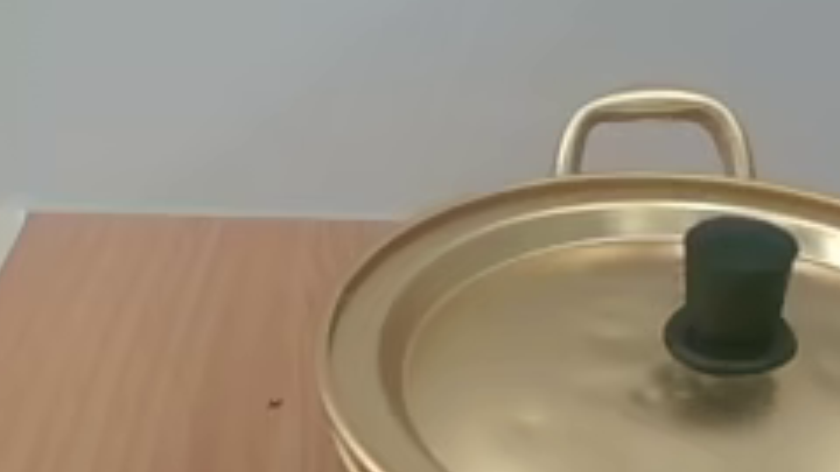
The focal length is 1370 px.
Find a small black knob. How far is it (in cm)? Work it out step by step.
Pixel: (726, 333)
Opposite edges: (731, 218), (731, 375)
Apparent size = 375 - 218 = 157 px
Physical size ≈ 3.2 cm
Depth = focal length · physical size / apparent size = 1370 · 3.2 / 157 = 27.9 cm
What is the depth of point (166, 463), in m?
0.367
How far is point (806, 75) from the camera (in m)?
0.471
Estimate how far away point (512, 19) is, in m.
0.454
